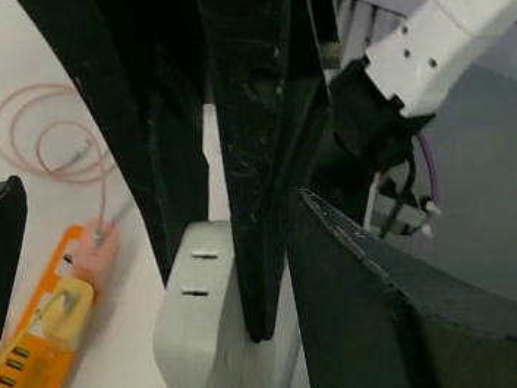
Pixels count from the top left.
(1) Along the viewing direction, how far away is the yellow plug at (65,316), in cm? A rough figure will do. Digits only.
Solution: 41
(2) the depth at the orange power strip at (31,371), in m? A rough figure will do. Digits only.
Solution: 0.42
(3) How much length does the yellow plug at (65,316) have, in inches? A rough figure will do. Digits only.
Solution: 2
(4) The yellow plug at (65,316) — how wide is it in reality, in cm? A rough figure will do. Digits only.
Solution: 3
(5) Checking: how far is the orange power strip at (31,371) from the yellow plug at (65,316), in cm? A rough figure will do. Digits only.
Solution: 5
